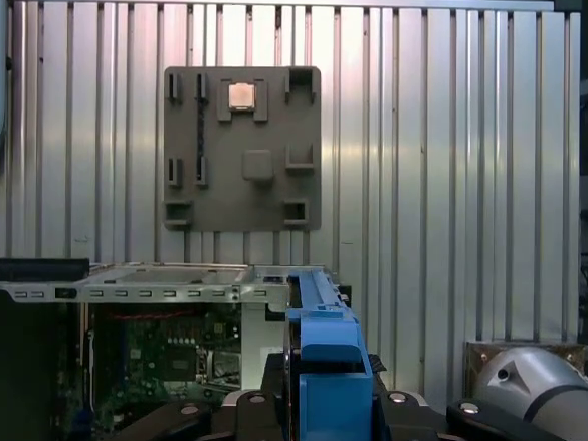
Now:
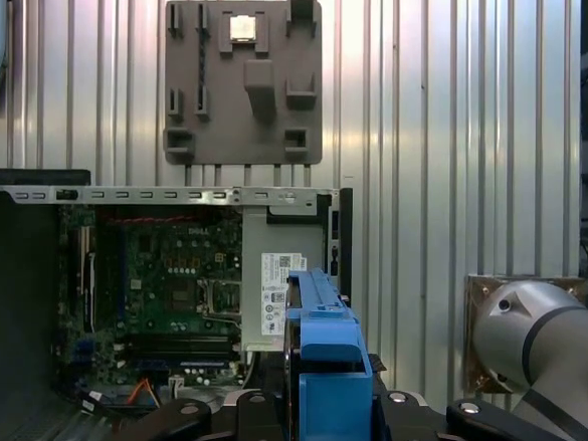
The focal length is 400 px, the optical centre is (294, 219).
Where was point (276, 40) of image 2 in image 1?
[275, 107]
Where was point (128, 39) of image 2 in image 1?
[126, 105]
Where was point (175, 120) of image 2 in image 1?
[174, 188]
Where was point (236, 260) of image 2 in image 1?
[235, 330]
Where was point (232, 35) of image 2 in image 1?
[231, 103]
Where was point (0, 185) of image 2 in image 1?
out of view
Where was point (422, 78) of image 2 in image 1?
[421, 142]
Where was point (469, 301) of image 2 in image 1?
[468, 367]
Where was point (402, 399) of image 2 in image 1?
on the gripper
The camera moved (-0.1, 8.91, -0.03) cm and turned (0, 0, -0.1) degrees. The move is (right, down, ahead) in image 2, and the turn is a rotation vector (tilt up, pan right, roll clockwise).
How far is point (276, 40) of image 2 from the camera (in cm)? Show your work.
Match in image 1: (275, 107)
Lens distortion: small
Without the rotation = (275, 107) rotated by (0, 0, 0.1) degrees = (275, 107)
Parallax in y = 107 - 40 = 67 px
Pixels from centre = 107 - 219 = -112 px
Depth = (focal length * move down - pixels from centre * move ahead) / parallax = (400 * 8.91 - (-112) * (-0.03)) / 67 = (3564 - 3.36) / 67 = 3560.64 / 67 = 53.1 cm
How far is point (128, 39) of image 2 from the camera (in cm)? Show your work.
Match in image 1: (126, 105)
Lens distortion: small
Without the rotation = (126, 105) rotated by (0, 0, 0.1) degrees = (126, 105)
Parallax in y = 105 - 39 = 66 px
Pixels from centre = 105 - 219 = -114 px
Depth = (focal length * move down - pixels from centre * move ahead) / parallax = (400 * 8.91 - (-114) * (-0.03)) / 66 = (3564 - 3.42) / 66 = 3560.58 / 66 = 53.9 cm
